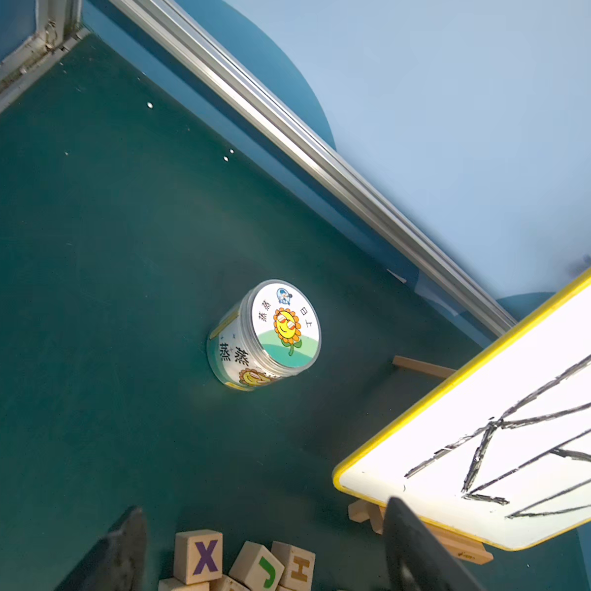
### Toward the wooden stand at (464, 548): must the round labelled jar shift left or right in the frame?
right

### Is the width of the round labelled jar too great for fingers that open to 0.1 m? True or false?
false

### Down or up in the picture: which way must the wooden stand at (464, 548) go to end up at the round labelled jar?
up

